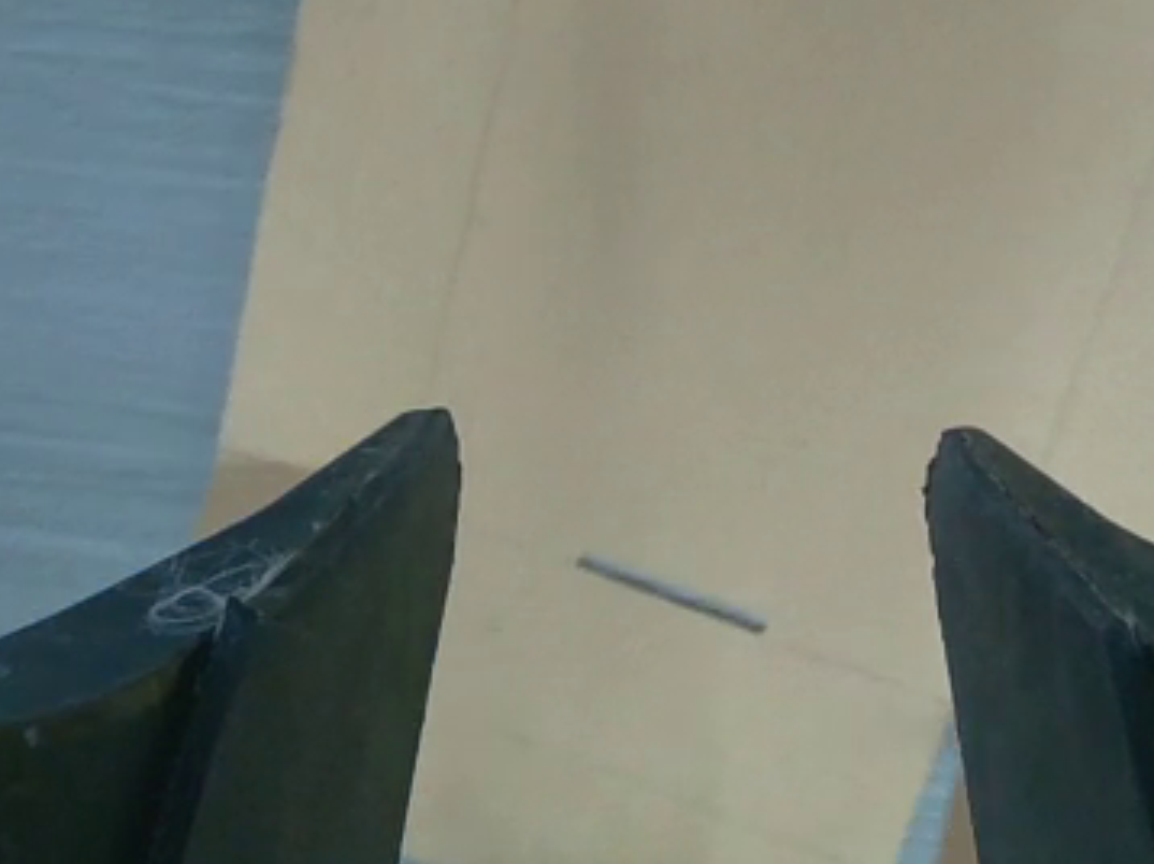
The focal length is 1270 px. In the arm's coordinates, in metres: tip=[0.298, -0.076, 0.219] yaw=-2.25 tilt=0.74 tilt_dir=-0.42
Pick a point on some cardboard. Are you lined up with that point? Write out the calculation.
Cardboard: at (859, 33)
Spot straight below the gripper: (863, 228)
Error right in the image: about -0.002 m
Error up in the image: about 0.052 m
Image right, in the arm's axes = (cos(yaw), sin(yaw)) = (cos(-2.25), sin(-2.25)) = (-0.628, -0.778)
Image up, in the arm's axes = (-sin(yaw), cos(yaw)) = (0.778, -0.628)
Move = error right * image right + error up * image up = -0.002 * (-0.628, -0.778) + 0.052 * (0.778, -0.628) = (0.042, -0.031) m
Target = tip + move = (0.298, -0.076) + (0.042, -0.031) = (0.340, -0.107) m
Distance to move = sqrt(0.042^2 + (-0.031)^2) = 0.052 m
Lined up (within 0.02 m)? 0.052 >= 0.02, so no
